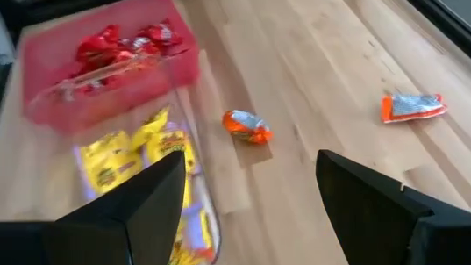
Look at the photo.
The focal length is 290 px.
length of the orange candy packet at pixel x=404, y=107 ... 7.9 centimeters.
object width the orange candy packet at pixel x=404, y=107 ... 2.9 centimeters.
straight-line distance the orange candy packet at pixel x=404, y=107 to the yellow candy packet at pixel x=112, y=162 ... 37.8 centimeters.
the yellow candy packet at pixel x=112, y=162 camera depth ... 37.1 centimeters.
